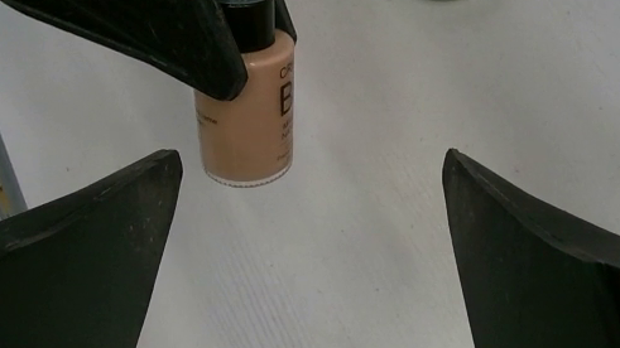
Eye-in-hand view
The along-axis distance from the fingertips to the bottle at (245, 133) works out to 1.9 centimeters.
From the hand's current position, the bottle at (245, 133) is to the left.
